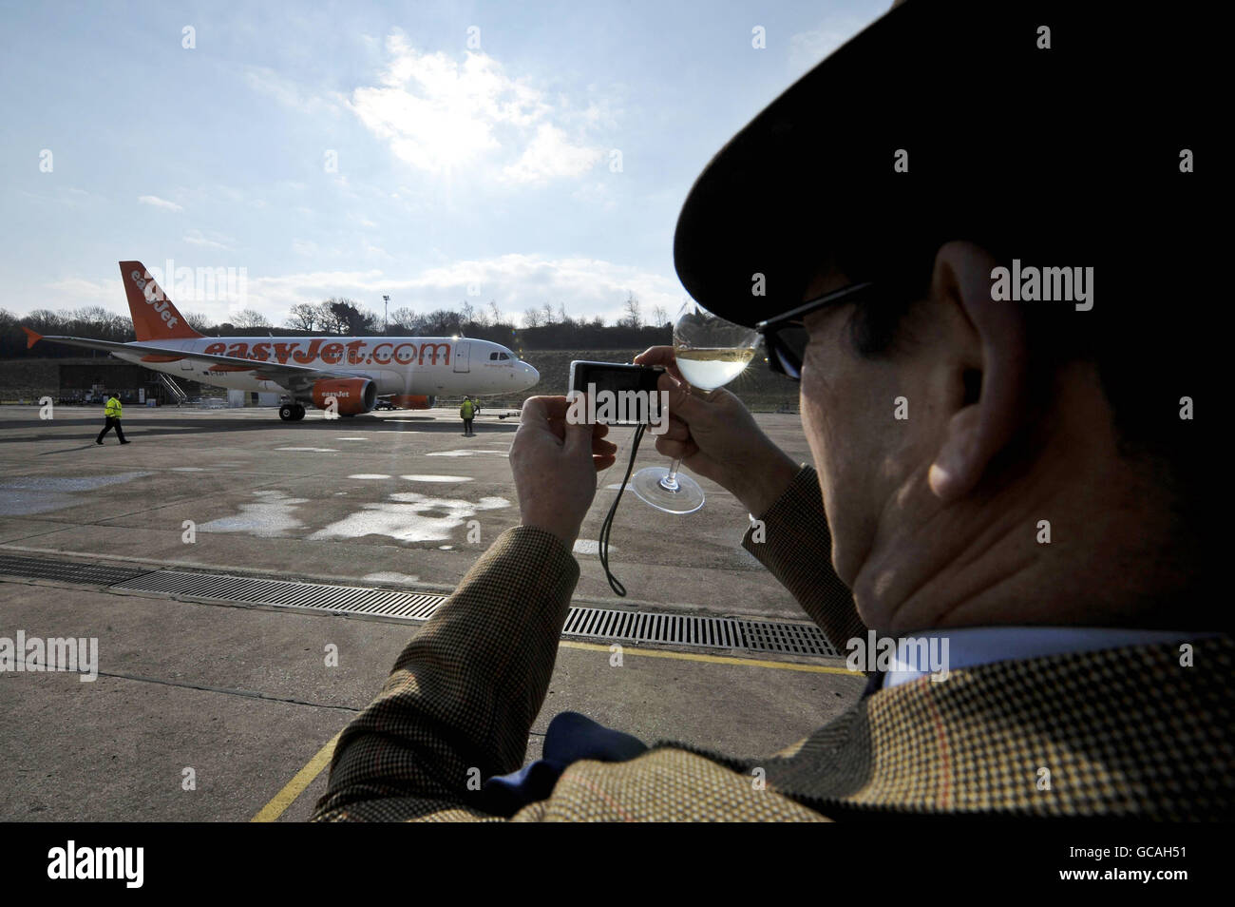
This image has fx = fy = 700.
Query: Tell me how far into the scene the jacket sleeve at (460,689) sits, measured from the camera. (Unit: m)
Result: about 0.472 metres
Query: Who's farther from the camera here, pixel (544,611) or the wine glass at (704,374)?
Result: the wine glass at (704,374)
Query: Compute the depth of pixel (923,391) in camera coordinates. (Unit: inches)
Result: about 15.2 inches
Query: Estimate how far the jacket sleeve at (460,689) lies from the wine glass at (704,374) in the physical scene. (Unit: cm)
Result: about 41.1 centimetres
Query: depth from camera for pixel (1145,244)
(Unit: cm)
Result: about 33.9 centimetres
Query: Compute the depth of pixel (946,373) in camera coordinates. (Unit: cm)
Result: about 38.1 centimetres
